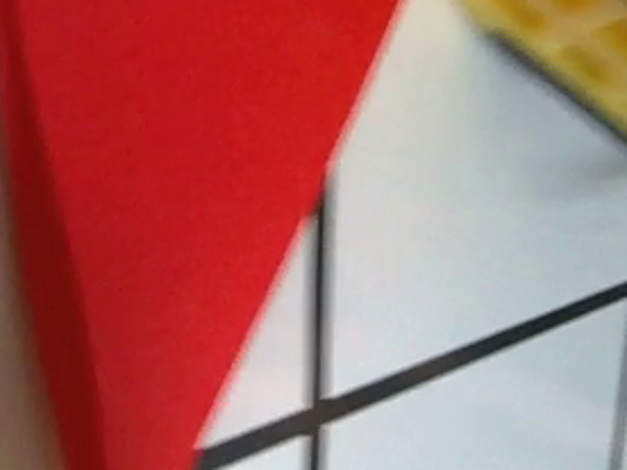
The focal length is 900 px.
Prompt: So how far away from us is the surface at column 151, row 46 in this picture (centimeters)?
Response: 9.4 cm

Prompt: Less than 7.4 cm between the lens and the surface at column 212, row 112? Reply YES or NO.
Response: NO

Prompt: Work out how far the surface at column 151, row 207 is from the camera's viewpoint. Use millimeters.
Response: 96 mm

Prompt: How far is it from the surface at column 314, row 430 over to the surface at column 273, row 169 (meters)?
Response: 0.041 m

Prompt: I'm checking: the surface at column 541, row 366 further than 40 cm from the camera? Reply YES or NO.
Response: NO

